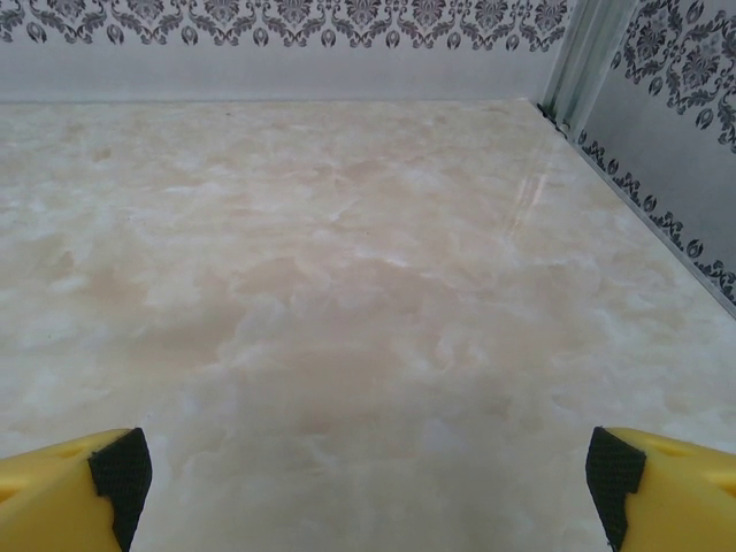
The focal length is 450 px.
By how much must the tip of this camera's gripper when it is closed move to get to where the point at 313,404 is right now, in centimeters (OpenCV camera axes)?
(-2.5, 1.8, 10.4)

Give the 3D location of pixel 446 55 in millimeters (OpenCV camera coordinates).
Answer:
(75, -216, 432)

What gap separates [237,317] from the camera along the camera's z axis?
0.748 ft

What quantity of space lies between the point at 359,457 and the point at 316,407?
2.8cm

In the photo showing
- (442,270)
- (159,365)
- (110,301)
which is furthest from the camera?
(442,270)

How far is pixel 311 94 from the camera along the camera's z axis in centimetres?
42.5

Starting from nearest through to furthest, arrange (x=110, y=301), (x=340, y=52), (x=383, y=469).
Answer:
1. (x=383, y=469)
2. (x=110, y=301)
3. (x=340, y=52)

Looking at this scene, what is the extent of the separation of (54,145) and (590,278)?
1.247ft

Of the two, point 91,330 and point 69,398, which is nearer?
point 69,398

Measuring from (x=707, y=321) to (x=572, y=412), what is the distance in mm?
115

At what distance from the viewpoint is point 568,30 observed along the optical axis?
0.43m

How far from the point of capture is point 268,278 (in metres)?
0.25

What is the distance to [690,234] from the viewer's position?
0.36 m

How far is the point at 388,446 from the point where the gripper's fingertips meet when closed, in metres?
0.10

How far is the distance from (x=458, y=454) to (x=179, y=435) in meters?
0.11

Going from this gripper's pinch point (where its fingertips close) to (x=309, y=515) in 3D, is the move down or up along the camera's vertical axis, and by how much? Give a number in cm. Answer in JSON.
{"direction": "down", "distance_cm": 5.1}

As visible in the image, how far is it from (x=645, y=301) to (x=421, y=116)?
9.59 inches

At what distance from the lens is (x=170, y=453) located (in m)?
0.18

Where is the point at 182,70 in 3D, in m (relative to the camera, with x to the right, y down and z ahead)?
(-0.165, -0.186, 0.397)

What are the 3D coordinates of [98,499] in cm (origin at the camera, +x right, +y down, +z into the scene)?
(-4.6, 3.8, 7.7)

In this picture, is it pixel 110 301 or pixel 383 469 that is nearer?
pixel 383 469

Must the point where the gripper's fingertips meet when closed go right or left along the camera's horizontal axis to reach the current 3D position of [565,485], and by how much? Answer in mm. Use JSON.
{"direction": "right", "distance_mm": 78}

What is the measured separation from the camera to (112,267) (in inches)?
9.67

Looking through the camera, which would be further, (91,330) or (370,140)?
(370,140)

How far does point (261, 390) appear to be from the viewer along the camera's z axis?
0.20 metres

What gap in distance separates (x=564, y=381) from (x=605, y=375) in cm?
2.3

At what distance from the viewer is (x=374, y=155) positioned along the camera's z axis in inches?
13.83
